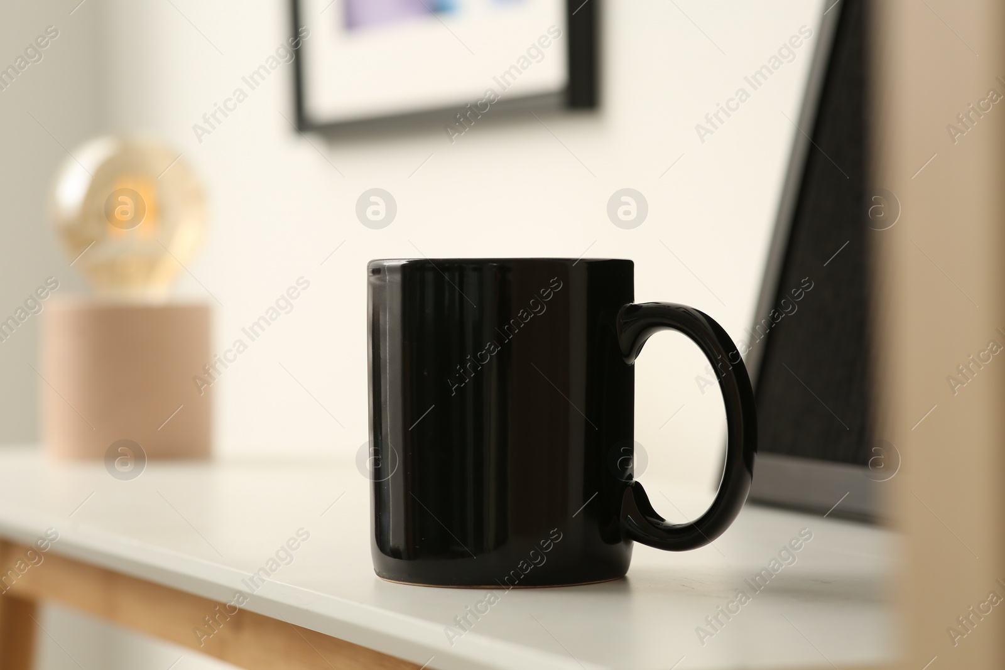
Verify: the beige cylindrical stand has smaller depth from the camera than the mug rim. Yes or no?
No
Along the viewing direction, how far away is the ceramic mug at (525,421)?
47.7cm
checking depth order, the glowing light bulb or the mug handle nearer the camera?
The mug handle
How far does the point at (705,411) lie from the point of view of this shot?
73.4cm
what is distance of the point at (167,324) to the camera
87.1cm
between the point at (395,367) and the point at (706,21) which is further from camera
The point at (706,21)
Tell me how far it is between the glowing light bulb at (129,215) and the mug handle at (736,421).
51.2cm
